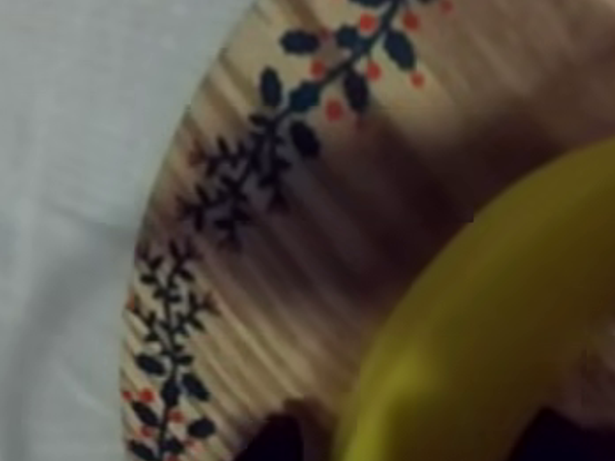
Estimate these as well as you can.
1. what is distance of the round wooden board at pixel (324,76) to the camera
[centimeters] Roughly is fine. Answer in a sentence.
The depth of the round wooden board at pixel (324,76) is 14 cm.
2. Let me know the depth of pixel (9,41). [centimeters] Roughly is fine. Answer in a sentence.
In camera coordinates, pixel (9,41) has a depth of 18 cm.
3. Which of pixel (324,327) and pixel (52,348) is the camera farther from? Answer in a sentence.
Between pixel (324,327) and pixel (52,348), the one lying at greater depth is pixel (52,348).
